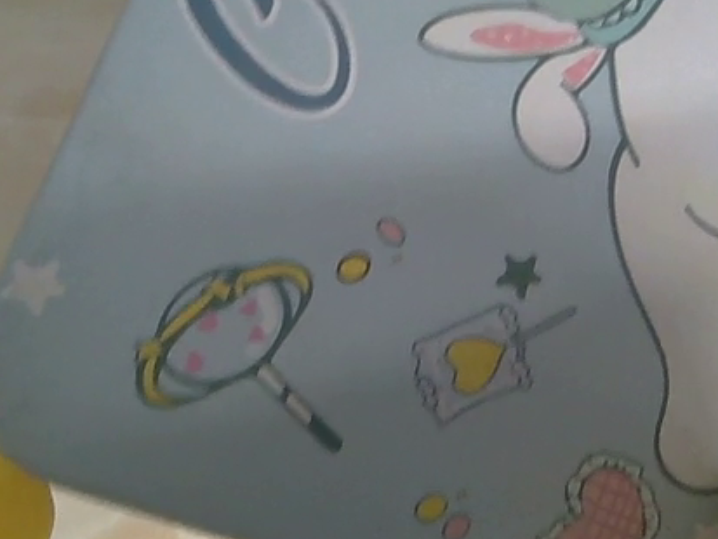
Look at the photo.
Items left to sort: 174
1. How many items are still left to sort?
174 items
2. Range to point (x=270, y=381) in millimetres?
80
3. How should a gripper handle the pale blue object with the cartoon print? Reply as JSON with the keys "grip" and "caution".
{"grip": "hold it gently by its outer edges", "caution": "avoid scratching the printed surface"}
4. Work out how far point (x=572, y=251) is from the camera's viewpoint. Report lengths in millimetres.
89
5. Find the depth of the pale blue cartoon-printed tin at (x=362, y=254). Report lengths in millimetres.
83
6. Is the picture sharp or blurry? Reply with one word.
Blurry
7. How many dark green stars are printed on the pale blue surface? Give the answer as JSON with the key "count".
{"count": 1}
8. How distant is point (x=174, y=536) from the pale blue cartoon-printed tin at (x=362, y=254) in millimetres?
98
